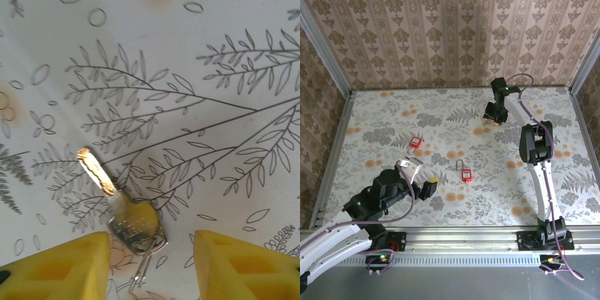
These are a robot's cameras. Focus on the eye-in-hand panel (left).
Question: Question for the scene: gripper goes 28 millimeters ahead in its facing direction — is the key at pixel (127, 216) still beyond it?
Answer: No.

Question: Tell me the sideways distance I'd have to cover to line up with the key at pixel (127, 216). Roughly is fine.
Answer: 1 centimeter left.

